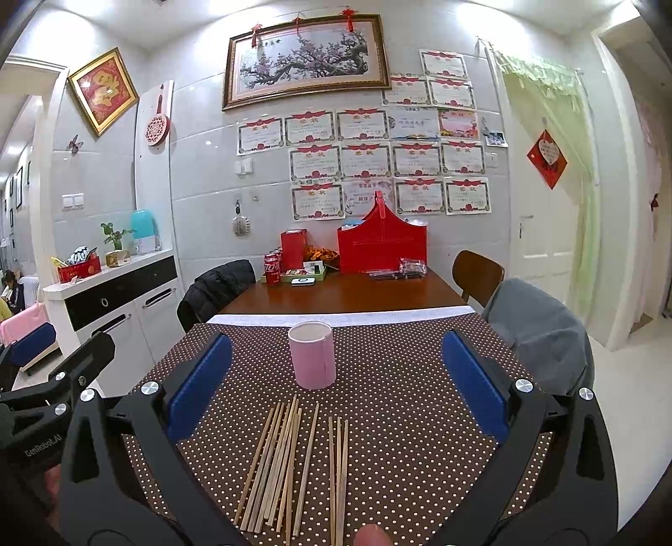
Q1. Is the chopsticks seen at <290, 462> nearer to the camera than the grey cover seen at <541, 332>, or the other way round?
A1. The chopsticks sits closer.

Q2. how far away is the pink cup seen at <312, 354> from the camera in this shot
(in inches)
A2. It's 16.8 inches away.

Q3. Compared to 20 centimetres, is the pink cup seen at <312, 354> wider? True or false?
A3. False

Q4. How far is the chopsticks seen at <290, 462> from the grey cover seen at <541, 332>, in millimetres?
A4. My estimate is 606 millimetres.

